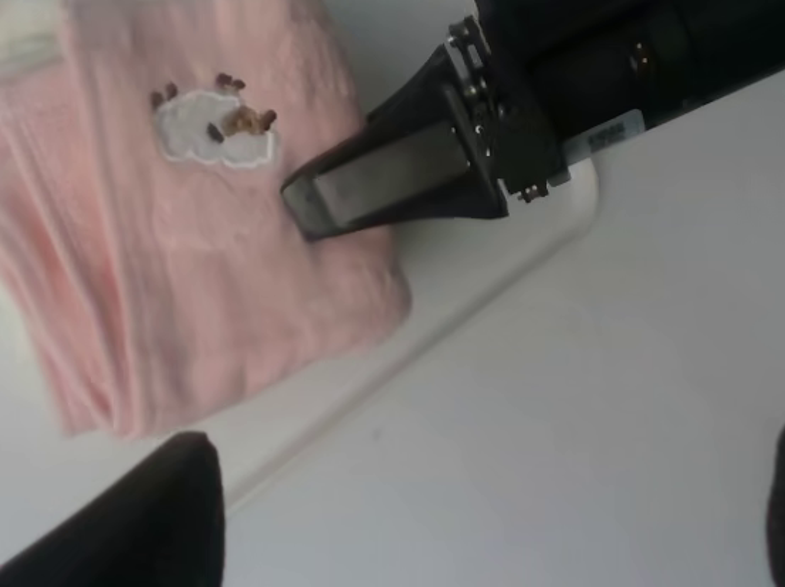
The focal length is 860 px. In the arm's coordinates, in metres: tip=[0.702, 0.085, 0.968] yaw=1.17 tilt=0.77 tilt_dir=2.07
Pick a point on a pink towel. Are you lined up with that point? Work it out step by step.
Pink towel: at (165, 281)
Going straight down, the gripper lands at: (142, 426)
Gap right in the image ≈ -0.012 m, ignoring height (the point only appears right of the landing spot because of the viewpoint)
Gap up in the image ≈ 0.044 m
Image right, in the arm's axes = (cos(yaw), sin(yaw)) = (cos(1.17), sin(1.17)) = (0.390, 0.921)
Image up, in the arm's axes = (-sin(yaw), cos(yaw)) = (-0.921, 0.390)
Move = gap right × image right + gap up × image up = -0.012 × (0.390, 0.921) + 0.044 × (-0.921, 0.390) = (-0.045, 0.006) m
Target = tip + move = (0.702, 0.085) + (-0.045, 0.006) = (0.657, 0.091) m
Distance to move = √((-0.045)² + 0.006²) = 0.045 m
Lined up (within 0.02 m)? 0.045 ≥ 0.02, so no
